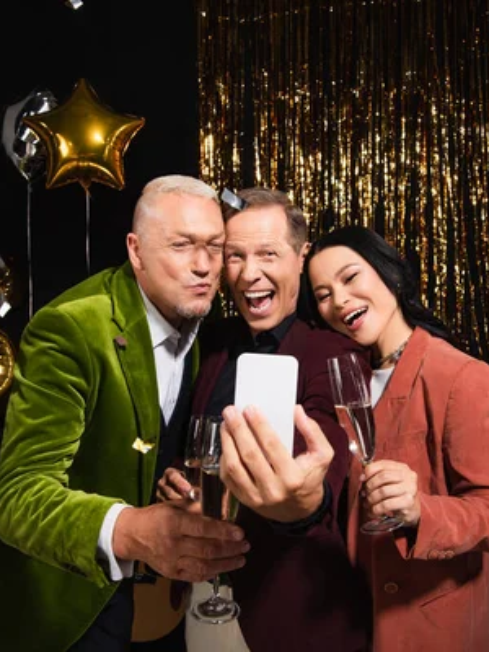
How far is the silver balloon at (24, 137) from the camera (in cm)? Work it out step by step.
Opposite edges: (45, 90), (28, 181)
Physical size ≈ 33.5 cm
Apparent size = √((45 − 28)² + (181 − 90)²) = 93 px
Focal length ≈ 800 px
Distance = focal length × physical size / apparent size = 800 × 33.5 / 93 = 288.2 cm
